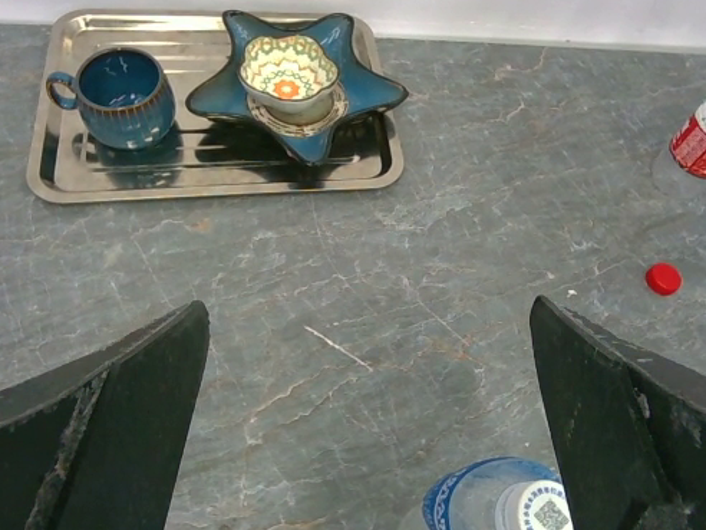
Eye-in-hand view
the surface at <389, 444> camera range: 442 millimeters.
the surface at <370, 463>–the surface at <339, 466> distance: 24 millimeters.
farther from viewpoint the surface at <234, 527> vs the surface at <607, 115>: The surface at <607, 115>.
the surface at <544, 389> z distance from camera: 138 millimeters.
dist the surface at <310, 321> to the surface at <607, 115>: 445 millimeters.
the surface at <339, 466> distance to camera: 430 millimeters.
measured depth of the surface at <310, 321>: 483 millimeters.
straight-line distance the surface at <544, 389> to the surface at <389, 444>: 323 millimeters.
